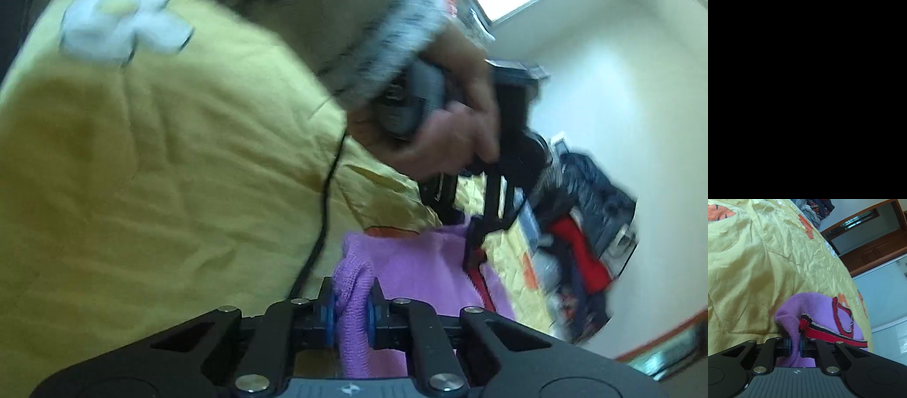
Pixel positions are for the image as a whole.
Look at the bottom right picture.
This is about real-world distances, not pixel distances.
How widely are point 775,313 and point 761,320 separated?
0.082 ft

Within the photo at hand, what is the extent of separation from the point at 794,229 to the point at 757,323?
29.0 cm

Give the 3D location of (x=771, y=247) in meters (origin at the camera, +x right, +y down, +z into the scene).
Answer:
(-0.058, -0.086, 0.190)

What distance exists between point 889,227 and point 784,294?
4.27 m

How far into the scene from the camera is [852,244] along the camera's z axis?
3.56 metres

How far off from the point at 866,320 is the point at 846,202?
2.03 m

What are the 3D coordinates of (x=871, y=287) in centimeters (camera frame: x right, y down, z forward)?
(71.9, -13.1, 127.3)

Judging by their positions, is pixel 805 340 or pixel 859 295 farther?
pixel 859 295

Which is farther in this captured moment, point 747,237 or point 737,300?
point 747,237

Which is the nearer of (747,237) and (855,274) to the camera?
(747,237)

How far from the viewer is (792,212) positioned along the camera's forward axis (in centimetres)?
36.6

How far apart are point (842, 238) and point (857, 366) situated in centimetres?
415.0

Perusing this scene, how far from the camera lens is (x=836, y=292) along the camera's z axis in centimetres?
38.3

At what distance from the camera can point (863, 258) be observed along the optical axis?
6.985 feet

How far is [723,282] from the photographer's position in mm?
104

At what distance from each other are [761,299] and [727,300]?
4.4 cm

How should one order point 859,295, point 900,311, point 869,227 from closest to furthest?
point 859,295, point 900,311, point 869,227

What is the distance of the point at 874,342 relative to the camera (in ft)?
2.92

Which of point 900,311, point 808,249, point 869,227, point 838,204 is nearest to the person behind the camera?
point 808,249

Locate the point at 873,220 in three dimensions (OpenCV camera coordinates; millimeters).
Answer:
(2054, -2349, 2818)

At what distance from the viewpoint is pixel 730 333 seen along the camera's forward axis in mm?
95

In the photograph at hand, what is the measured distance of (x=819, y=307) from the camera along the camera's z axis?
0.773 ft

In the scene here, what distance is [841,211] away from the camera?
1750 mm
